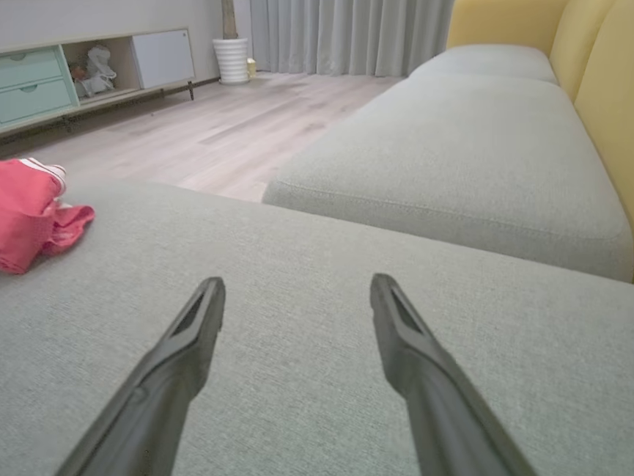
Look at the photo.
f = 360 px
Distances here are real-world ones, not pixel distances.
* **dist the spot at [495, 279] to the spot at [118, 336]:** 317 mm
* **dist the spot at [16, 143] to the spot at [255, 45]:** 2820 mm
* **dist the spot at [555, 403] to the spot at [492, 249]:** 320 mm
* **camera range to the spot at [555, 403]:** 212 mm
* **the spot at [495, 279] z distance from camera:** 328 mm
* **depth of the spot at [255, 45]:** 4085 mm
